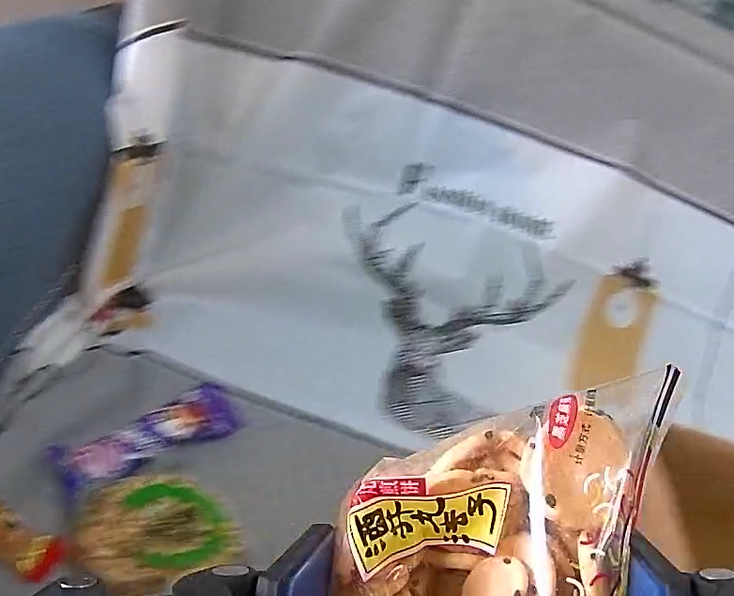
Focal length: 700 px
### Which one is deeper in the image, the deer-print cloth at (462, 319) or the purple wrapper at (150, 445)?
The deer-print cloth

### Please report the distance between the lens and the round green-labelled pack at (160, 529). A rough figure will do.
0.31 m

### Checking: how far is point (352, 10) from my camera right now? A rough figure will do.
0.52 m

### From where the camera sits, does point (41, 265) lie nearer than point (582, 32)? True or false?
True

